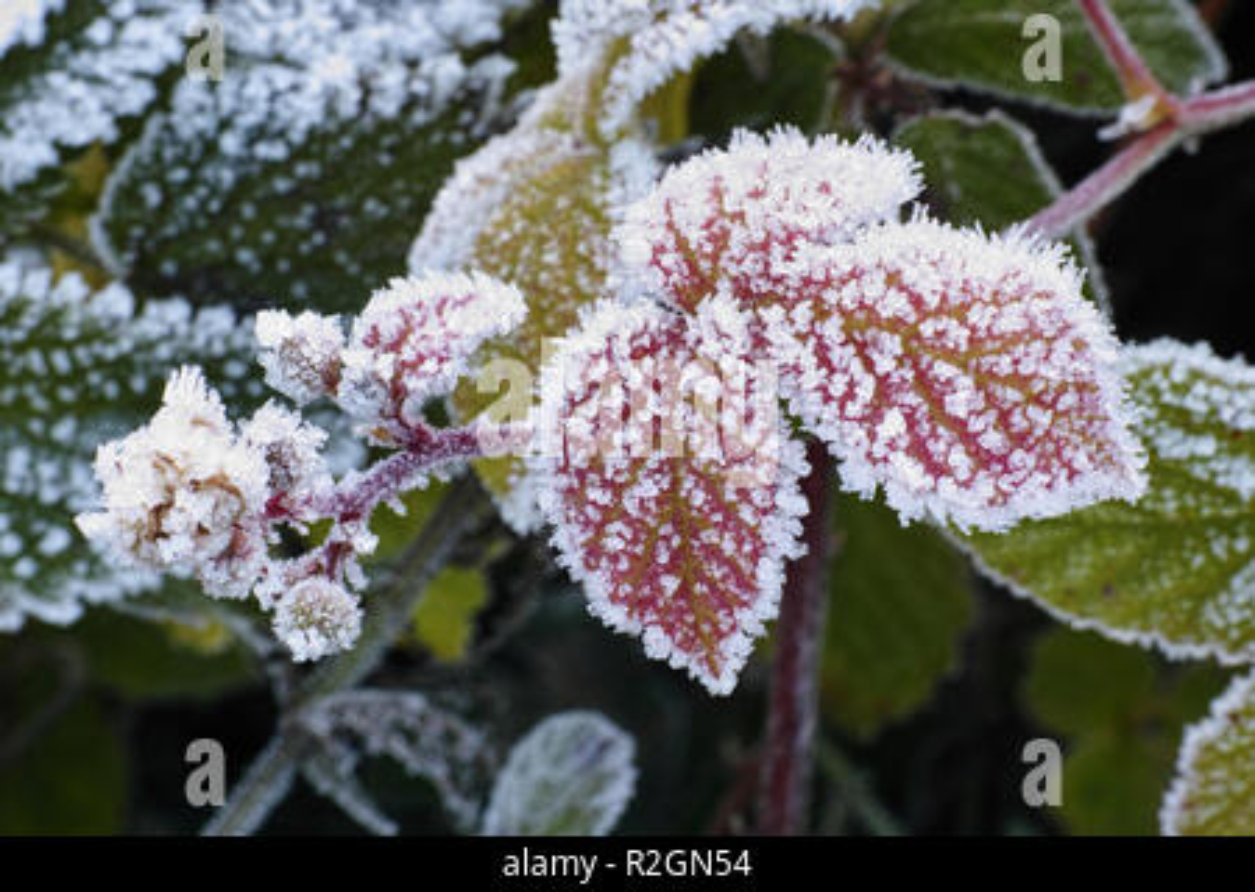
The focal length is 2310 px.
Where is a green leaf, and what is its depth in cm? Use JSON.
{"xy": [891, 617], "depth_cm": 32.6}
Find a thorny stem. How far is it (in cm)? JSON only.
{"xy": [799, 664], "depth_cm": 26.1}
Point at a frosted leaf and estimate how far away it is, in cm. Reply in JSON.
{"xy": [534, 241], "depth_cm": 23.6}
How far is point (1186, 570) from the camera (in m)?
0.240
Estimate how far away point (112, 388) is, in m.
0.250
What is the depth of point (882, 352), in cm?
19.6
